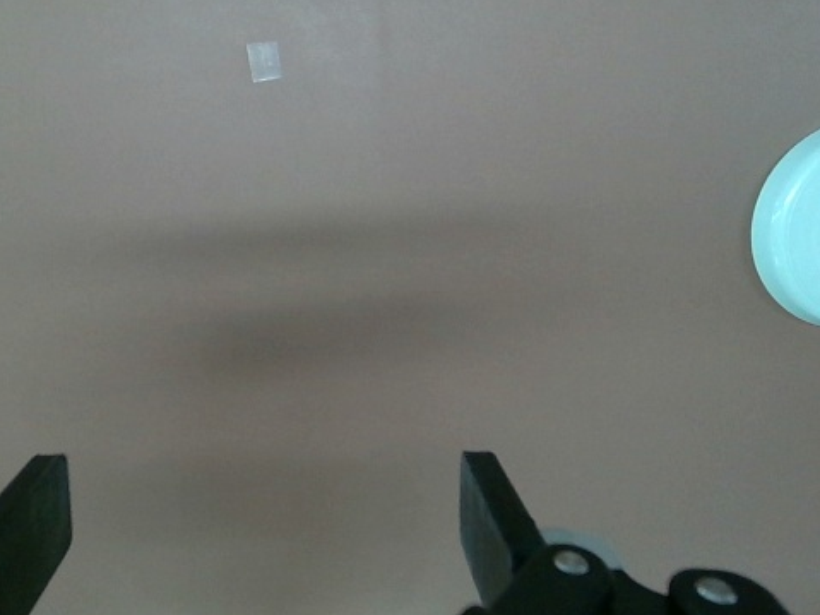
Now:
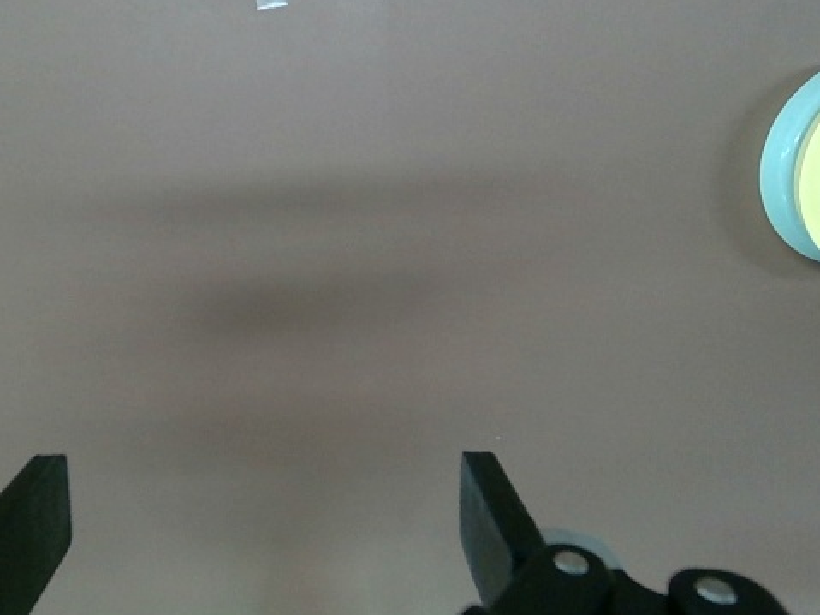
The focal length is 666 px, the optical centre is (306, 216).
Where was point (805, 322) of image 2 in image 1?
[805, 383]
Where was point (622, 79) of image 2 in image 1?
[611, 145]
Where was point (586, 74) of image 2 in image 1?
[576, 140]
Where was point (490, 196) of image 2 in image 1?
[485, 260]
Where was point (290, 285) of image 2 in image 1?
[287, 350]
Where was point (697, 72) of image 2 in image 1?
[685, 137]
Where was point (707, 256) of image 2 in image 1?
[703, 317]
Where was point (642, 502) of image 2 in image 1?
[649, 569]
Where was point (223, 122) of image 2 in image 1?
[220, 191]
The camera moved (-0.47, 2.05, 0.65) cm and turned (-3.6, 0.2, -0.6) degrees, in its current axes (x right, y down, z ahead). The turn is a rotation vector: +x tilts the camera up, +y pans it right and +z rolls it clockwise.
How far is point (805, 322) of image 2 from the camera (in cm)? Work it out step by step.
Match in image 1: (805, 383)
Lens distortion: small
With the camera's turn undone = (805, 383) rotated by (3.6, -0.2, 0.6) degrees = (793, 344)
Parallax in y = 344 - 322 = 22 px
Pixels from centre = 344 - 216 = 128 px
Depth = (focal length * move down - pixels from centre * move ahead) / parallax = (666 * 2.05 - 128 * 0.65) / 22 = (1365.3 - 83.2) / 22 = 1282.1 / 22 = 58.3 cm
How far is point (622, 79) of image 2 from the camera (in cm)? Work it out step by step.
Match in image 1: (611, 145)
Lens distortion: small
With the camera's turn undone = (611, 145) rotated by (3.6, -0.2, 0.6) degrees = (612, 106)
Parallax in y = 106 - 79 = 27 px
Pixels from centre = 106 - 216 = -110 px
Depth = (focal length * move down - pixels from centre * move ahead) / parallax = (666 * 2.05 - (-110) * 0.65) / 27 = (1365.3 - (-71.5)) / 27 = 1436.8 / 27 = 53.2 cm
